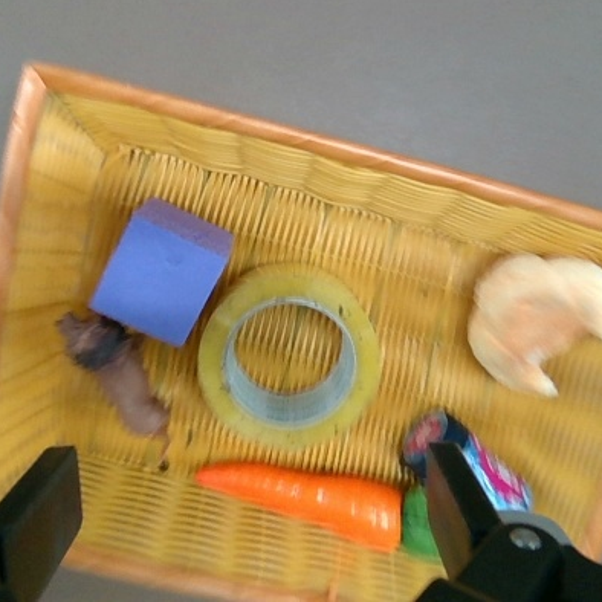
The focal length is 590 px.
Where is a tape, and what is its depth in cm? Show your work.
Location: (309, 417)
Opposite edges: (238, 429), (343, 286)
Span in the image = sqrt((343 - 238)^2 + (429 - 286)^2) = 177 px
True span ≈ 11.4 cm
Depth = focal length * true span / span in the image = 590 * 11.4 / 177 = 38.0 cm
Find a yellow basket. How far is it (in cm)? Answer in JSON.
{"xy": [407, 231], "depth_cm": 39.7}
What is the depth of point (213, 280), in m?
0.34
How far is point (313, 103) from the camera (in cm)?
39.4
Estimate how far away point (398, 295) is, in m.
0.40
